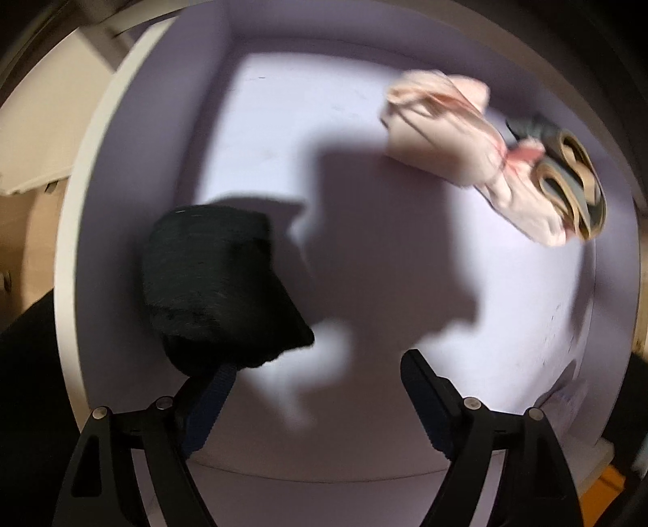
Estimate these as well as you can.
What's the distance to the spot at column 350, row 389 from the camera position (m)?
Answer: 0.152 meters.
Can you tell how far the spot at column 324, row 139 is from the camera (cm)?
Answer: 14.2 centimeters.
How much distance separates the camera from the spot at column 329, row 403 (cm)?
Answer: 15.2 centimeters.
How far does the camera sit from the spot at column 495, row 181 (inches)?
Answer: 5.0 inches.
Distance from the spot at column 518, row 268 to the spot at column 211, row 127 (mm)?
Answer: 254 millimeters.
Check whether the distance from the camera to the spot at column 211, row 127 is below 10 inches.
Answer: Yes.
